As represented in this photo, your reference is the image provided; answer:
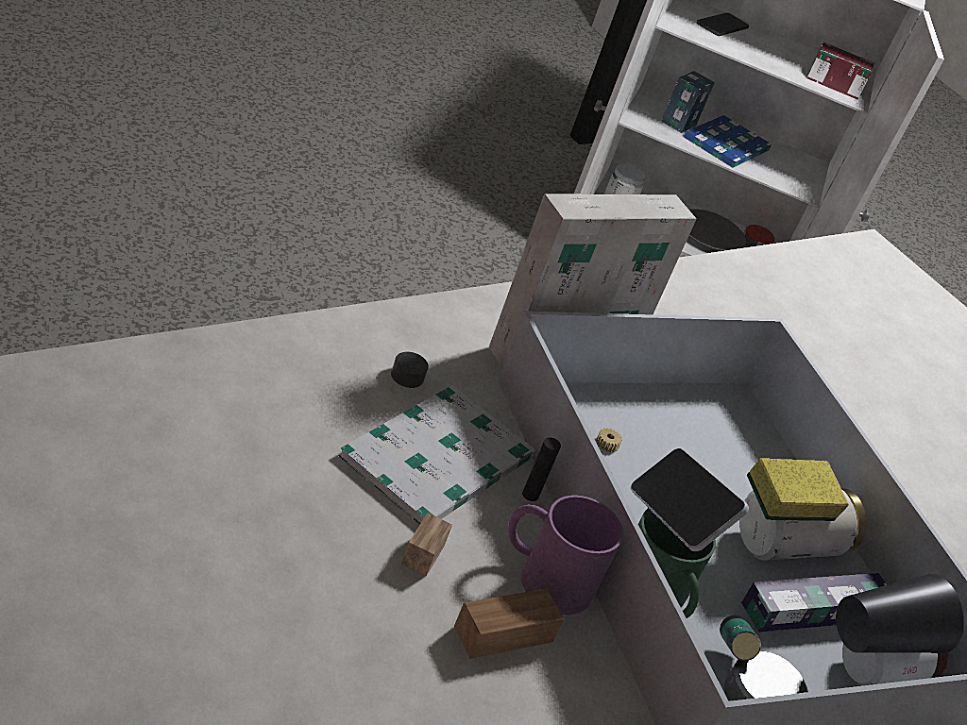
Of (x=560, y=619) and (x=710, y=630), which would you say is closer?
(x=560, y=619)

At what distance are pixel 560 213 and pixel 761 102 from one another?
6.449 feet

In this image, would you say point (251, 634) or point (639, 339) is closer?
point (251, 634)

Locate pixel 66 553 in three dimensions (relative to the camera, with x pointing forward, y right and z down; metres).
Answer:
(1.302, -0.421, 0.193)

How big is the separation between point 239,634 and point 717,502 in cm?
52.2

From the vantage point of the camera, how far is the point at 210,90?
3346mm

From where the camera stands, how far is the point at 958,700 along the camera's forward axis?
4.528 ft

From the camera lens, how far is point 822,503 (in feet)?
4.967

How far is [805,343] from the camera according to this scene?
200.4 cm

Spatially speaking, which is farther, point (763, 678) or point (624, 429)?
point (624, 429)

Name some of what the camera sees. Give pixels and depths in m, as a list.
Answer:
- cup [902, 617]: 1.367 m
- gear [608, 440]: 1.657 m

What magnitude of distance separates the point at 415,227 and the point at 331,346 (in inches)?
58.11

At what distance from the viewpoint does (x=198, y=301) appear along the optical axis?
266.9 cm

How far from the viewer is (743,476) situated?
1700mm

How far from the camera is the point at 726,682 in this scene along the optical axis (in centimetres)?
140.1

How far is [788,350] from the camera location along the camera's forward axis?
1.779 meters

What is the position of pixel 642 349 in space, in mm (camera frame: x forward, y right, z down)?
(1751, 216, -17)

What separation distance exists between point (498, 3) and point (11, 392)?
3.175m
